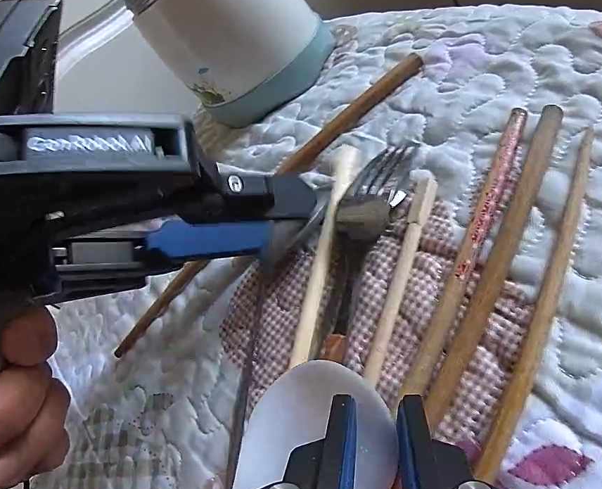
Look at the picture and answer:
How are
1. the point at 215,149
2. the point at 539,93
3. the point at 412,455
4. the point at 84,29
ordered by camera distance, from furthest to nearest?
the point at 84,29
the point at 215,149
the point at 539,93
the point at 412,455

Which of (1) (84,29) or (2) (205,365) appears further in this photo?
(1) (84,29)

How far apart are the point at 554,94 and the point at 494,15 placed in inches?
3.11

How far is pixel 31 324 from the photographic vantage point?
0.395 feet

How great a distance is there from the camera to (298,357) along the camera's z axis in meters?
0.160

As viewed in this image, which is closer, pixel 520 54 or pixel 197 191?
pixel 197 191

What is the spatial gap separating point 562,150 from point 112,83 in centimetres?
48.5

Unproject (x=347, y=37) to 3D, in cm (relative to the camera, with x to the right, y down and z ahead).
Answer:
(2.8, -14.9, 28.6)

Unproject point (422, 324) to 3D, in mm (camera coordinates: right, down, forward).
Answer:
(41, 27, 140)

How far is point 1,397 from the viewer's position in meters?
0.107

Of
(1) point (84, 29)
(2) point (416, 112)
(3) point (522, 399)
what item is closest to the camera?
(3) point (522, 399)

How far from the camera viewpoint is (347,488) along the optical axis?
0.079m

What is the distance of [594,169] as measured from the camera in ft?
0.430

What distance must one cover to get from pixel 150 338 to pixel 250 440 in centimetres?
11.9

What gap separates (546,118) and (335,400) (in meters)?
0.138

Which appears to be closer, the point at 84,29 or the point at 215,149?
the point at 215,149

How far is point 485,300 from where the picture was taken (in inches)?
5.09

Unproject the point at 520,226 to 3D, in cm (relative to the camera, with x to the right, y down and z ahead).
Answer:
(7.5, -0.8, 13.6)

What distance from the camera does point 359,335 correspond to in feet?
0.502

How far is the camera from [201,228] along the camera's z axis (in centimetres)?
18.9

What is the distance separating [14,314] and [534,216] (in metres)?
0.177

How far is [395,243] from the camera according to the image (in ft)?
0.546

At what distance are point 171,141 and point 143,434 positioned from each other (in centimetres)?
15.6
